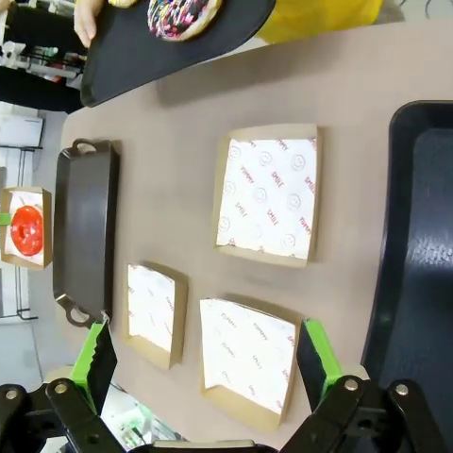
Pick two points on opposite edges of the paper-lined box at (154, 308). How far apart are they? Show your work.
Real size ≈ 15.6 cm
Endpoints: (150, 360), (158, 265)
Size in pixels = √((158 - 150)² + (360 - 265)²) = 95 px
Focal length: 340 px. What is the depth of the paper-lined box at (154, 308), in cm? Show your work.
Depth = focal length · real size / size in pixels = 340 · 15.6 / 95 = 55.8 cm
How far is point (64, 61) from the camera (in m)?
2.54
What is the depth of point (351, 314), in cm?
31.8
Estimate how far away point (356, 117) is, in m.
0.31
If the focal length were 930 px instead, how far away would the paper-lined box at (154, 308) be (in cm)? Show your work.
Depth = focal length · real size / size in pixels = 930 · 15.6 / 95 = 152.7 cm
